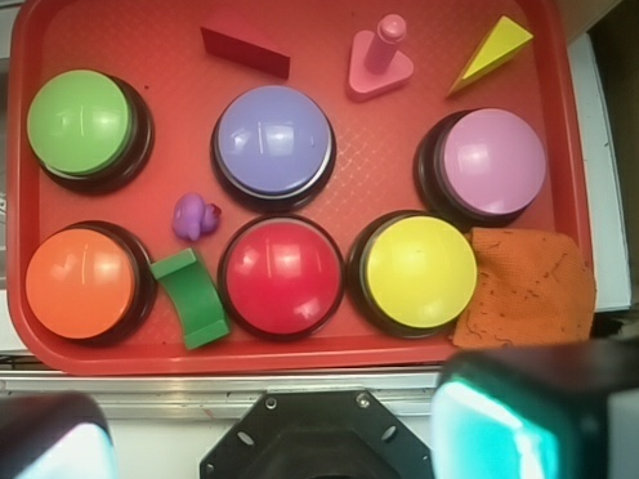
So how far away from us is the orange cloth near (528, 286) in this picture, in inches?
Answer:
The orange cloth near (528, 286) sits about 12.9 inches away.
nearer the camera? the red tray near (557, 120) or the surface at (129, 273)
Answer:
The surface at (129, 273) is closest.
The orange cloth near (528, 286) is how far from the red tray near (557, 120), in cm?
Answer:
Close to 14.5 centimetres.
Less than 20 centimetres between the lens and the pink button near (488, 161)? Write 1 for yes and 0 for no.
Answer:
0
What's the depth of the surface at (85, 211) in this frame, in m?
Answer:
Close to 0.333 metres.
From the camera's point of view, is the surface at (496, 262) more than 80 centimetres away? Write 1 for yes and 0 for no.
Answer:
0
